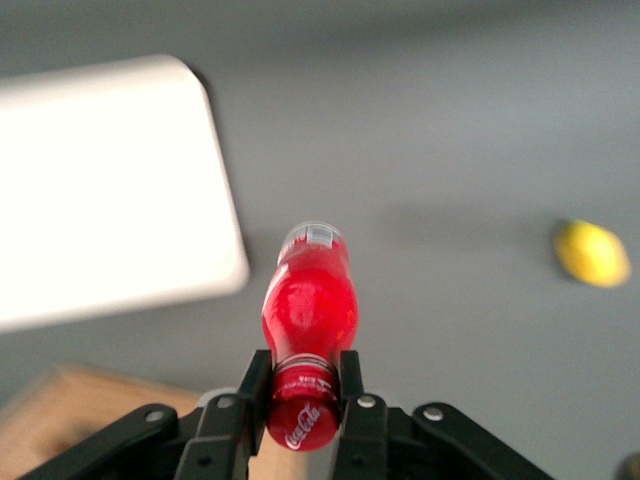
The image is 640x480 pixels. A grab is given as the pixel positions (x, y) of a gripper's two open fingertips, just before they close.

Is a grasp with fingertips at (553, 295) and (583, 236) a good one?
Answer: No

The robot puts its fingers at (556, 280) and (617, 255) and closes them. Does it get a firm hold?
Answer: Yes

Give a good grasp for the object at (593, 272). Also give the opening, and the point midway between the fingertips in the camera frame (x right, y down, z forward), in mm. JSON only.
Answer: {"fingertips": [[554, 266], [614, 235]], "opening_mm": 81, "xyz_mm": [327, 14, 482]}

